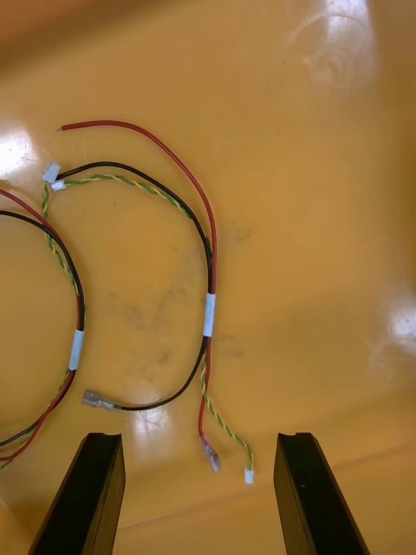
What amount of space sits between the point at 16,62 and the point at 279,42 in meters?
0.107

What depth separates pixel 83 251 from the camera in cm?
16.3

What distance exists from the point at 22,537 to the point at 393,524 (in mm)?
227

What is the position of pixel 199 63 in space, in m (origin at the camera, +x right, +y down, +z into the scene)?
(0.000, -0.087, 0.139)

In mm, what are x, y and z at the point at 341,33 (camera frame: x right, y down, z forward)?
(57, -98, 136)

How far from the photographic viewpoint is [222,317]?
0.575 ft

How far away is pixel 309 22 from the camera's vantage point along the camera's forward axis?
0.135 meters

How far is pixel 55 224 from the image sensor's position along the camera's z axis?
15.8 cm

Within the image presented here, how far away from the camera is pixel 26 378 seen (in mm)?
185

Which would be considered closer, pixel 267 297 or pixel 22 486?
pixel 267 297

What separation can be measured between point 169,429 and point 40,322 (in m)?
0.094

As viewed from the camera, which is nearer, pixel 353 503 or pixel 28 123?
pixel 28 123

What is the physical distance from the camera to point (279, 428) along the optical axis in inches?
7.82

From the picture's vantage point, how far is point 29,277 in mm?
166

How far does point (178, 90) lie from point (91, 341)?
0.414ft

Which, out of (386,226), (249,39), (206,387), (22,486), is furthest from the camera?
(22,486)

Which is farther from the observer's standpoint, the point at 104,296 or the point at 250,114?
the point at 104,296

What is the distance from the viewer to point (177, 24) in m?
0.134

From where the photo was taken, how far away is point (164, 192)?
6.08 inches

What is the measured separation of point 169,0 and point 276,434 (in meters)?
0.219

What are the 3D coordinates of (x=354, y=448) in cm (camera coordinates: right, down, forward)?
(9.3, 10.3, 20.4)

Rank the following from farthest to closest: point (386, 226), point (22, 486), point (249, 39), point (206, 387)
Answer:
point (22, 486) > point (206, 387) > point (386, 226) > point (249, 39)

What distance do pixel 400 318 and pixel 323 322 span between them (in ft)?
0.134
